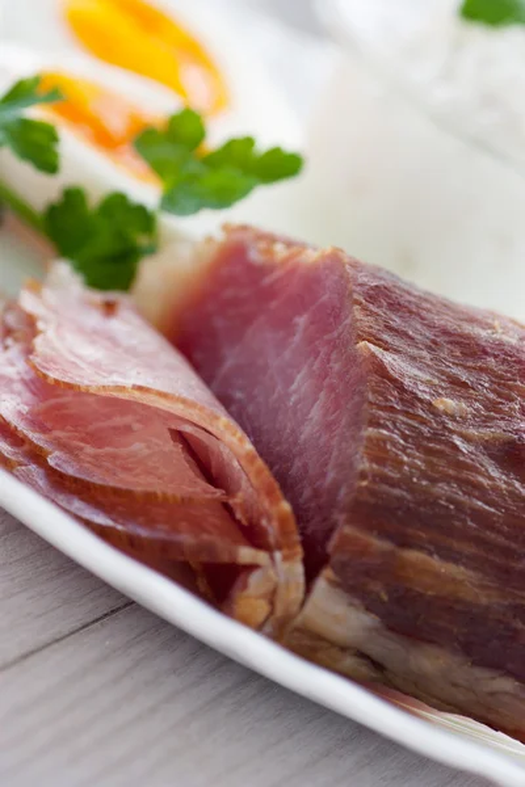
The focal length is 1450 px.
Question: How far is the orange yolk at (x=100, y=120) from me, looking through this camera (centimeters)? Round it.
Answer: 30

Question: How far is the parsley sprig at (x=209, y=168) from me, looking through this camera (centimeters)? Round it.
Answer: 24

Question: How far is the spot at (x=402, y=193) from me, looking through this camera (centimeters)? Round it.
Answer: 29

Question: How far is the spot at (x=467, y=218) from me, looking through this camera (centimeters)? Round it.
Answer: 28

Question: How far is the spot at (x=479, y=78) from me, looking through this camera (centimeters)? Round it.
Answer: 28

